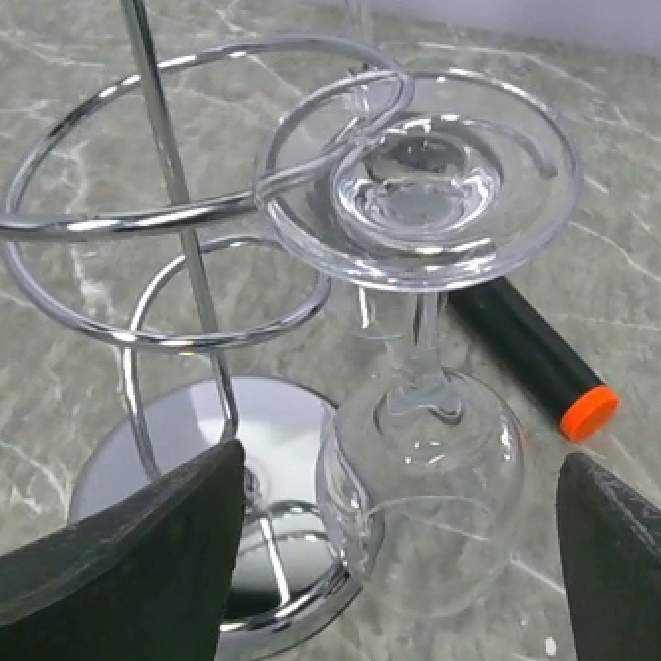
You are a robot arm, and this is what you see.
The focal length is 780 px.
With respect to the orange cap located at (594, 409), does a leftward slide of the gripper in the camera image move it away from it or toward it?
away from it

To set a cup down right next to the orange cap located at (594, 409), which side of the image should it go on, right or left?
right

